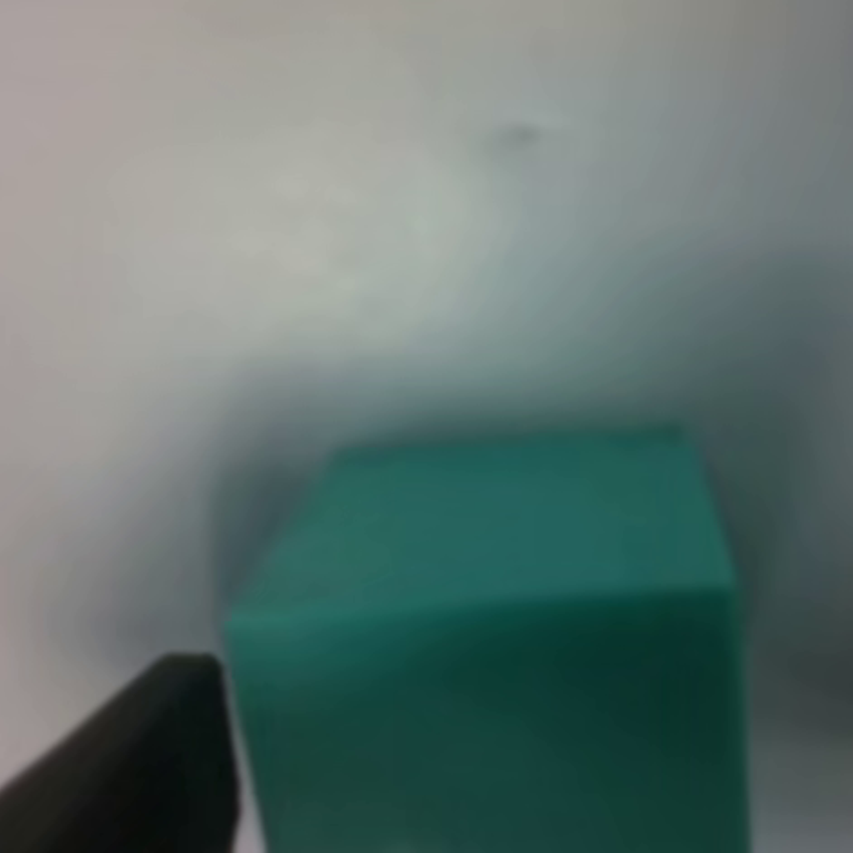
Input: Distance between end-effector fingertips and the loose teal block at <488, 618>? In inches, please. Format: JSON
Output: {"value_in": 1.2}
